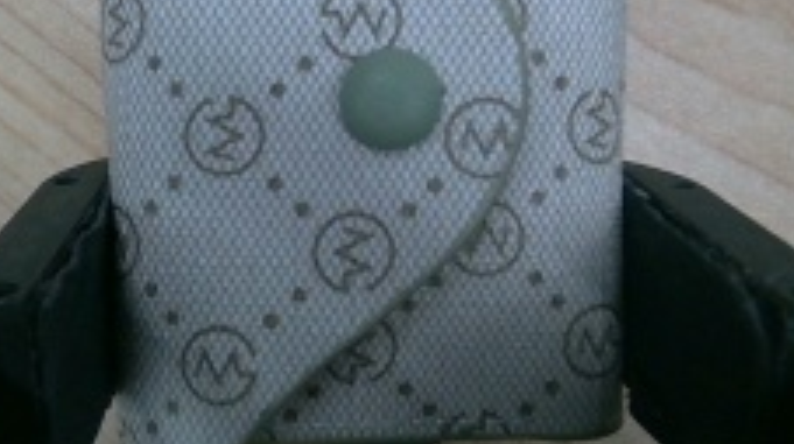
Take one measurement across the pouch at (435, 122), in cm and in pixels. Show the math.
Actual size ≈ 5.4 cm
Endpoints: (106, 122), (620, 122)
Size in the image = 620 − 106 = 514 px
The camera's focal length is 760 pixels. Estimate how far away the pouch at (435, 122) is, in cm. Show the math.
Distance = focal length × actual size / size in the image = 760 × 5.4 / 514 = 8.0 cm
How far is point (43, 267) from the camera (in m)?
0.069
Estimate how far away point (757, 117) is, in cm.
11.3
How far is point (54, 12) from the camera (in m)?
0.111
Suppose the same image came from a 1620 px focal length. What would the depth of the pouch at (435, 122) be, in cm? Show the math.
Distance = focal length × actual size / size in the image = 1620 × 5.4 / 514 = 17.0 cm
